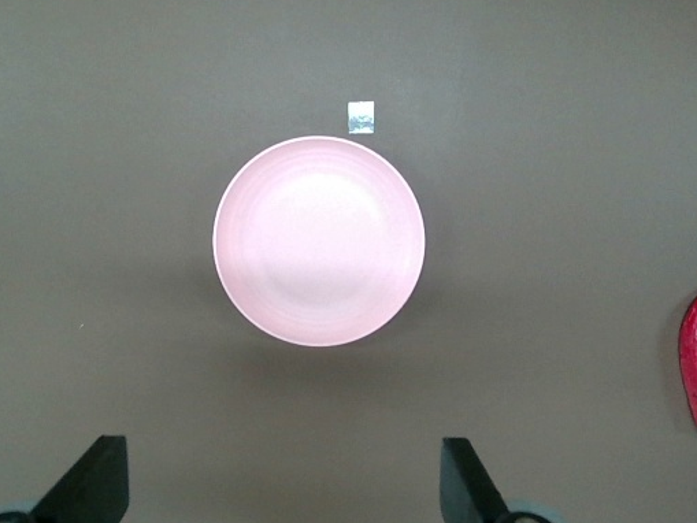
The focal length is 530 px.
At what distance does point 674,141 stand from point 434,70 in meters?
0.23

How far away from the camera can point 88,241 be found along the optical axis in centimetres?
51.4

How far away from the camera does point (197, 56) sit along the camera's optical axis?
0.48 meters

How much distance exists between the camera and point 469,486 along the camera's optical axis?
12.5cm

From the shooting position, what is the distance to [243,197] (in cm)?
49.9

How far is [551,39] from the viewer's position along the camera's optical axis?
48.9 cm

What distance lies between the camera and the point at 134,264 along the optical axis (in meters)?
0.52

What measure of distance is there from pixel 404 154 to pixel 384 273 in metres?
0.12

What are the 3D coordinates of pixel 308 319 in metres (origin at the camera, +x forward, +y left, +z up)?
(0.519, 0.039, -0.056)

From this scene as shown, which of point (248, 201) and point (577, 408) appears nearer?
point (248, 201)

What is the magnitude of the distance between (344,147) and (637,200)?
28.5 centimetres

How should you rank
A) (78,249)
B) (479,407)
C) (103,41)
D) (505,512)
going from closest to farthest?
1. (505,512)
2. (103,41)
3. (78,249)
4. (479,407)

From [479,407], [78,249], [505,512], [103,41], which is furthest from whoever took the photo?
[479,407]

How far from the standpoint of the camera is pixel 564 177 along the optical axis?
51.2 centimetres

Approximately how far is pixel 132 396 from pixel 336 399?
21.2cm

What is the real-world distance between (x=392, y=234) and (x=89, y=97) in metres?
0.32

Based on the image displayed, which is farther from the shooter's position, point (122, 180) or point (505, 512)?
point (122, 180)

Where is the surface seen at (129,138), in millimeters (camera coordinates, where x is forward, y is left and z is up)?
(497, 211, 118)

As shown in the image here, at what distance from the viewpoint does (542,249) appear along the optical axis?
1.722ft

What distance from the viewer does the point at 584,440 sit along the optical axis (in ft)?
1.83

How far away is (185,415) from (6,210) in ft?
0.90

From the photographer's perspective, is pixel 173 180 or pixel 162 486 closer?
pixel 173 180

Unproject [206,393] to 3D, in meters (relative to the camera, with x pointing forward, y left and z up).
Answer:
(0.543, 0.147, -0.136)
